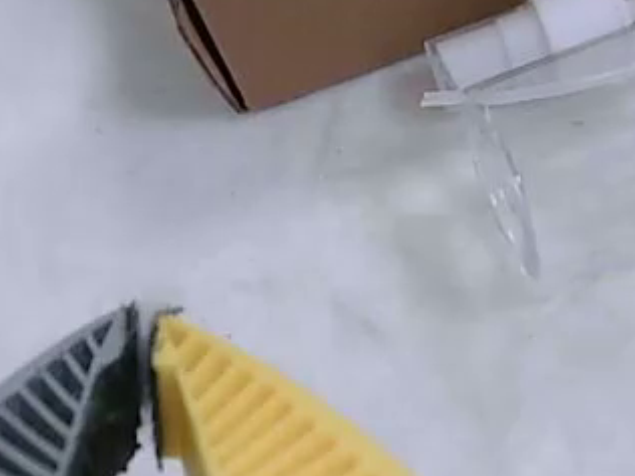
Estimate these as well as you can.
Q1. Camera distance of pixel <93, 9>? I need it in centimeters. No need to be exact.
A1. 31

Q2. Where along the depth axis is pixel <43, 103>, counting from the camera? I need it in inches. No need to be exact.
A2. 12

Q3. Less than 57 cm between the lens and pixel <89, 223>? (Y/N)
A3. Y.

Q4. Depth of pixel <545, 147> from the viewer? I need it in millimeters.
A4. 243

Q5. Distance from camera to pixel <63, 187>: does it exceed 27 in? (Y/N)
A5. N.

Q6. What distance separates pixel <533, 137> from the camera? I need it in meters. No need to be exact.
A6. 0.24

